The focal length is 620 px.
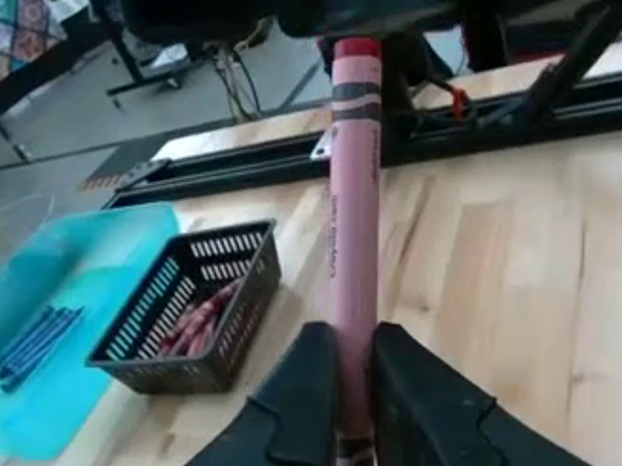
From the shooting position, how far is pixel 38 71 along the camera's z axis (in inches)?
220.04

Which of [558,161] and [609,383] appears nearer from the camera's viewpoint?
[609,383]

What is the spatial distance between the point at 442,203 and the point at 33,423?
36.9 centimetres

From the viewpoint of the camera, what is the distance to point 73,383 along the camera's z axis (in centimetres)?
46.9

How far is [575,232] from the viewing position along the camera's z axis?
44.5cm

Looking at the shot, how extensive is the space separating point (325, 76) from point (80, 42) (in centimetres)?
356.3

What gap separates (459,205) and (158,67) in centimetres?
435.7

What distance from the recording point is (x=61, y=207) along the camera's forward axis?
10.910ft

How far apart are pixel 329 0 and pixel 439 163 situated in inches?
17.44

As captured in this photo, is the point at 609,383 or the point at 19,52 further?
the point at 19,52

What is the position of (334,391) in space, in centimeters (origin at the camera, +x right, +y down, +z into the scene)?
(0.3, 2.0, 7.8)

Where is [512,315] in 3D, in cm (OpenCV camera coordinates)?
(13.2, 5.4, 40.2)

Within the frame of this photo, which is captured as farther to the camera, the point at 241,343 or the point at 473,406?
the point at 241,343

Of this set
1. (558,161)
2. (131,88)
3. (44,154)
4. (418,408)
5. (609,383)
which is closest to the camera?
(418,408)

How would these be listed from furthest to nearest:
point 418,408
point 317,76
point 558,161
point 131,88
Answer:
point 131,88, point 317,76, point 558,161, point 418,408

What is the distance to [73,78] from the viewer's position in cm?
571.2

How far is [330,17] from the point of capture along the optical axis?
0.16m

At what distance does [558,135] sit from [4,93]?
574.2cm

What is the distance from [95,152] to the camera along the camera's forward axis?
3.84 meters

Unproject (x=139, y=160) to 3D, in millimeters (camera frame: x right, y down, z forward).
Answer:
(-969, -411, 3457)

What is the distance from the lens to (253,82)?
12.246ft

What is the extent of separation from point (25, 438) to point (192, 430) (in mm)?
127

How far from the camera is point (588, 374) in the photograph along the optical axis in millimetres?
346
